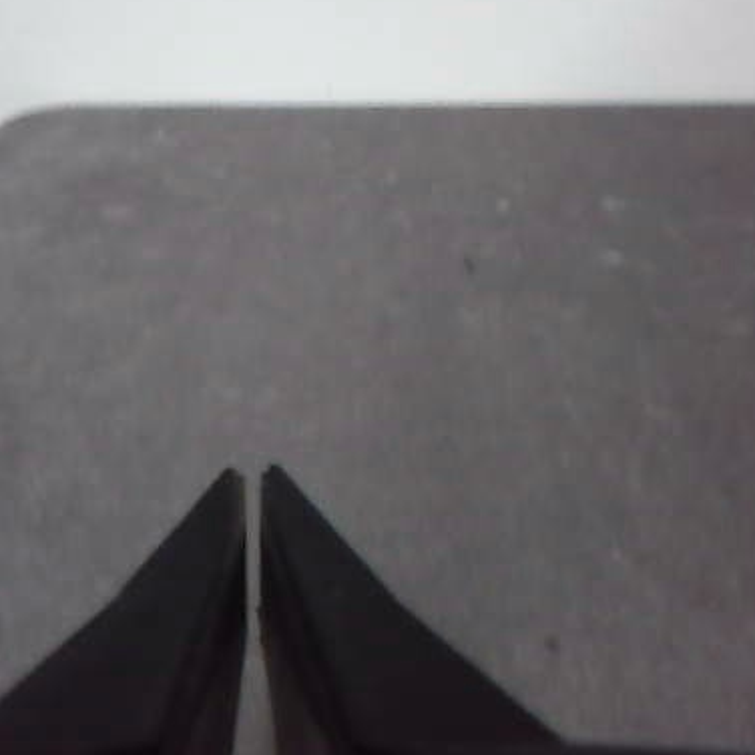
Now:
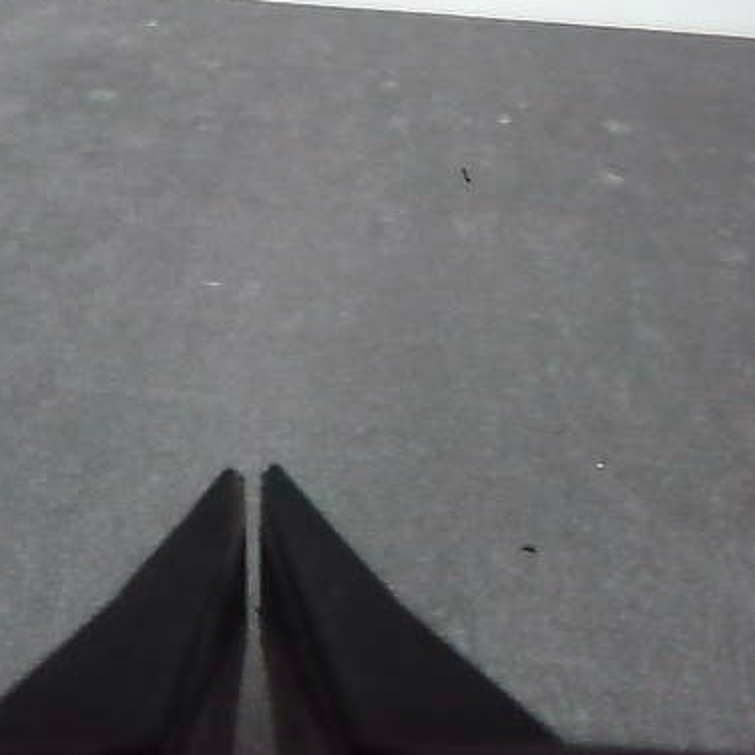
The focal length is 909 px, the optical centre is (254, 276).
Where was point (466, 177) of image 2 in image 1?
[469, 267]
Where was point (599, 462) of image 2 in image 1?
[615, 550]
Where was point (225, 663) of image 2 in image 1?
on the gripper
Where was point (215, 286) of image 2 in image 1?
[232, 395]
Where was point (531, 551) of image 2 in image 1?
[552, 647]
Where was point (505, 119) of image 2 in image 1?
[503, 205]
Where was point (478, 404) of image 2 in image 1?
[493, 498]
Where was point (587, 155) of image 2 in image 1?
[586, 235]
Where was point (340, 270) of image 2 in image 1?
[351, 370]
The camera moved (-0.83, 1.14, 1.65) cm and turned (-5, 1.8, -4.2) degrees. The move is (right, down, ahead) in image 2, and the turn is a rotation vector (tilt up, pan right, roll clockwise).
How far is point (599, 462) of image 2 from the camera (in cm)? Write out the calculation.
In image 1: (615, 550)
Lens distortion: small
Without the rotation = (615, 550) rotated by (5, -1.8, 4.2) degrees = (557, 487)
Parallax in x = 557 - 599 = -42 px
Pixels from centre = 557 - 254 = 303 px
Depth = (focal length * move right - pixels from centre * move ahead) / parallax = (909 * (-0.83) - 303 * 1.65) / (-42) = (-754.47 - 499.95) / (-42) = -1254.42 / (-42) = 29.9 cm
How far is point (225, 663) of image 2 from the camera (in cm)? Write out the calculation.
In image 1: it moves with the camera, so can't triangulate
Depth: about 9.9 cm
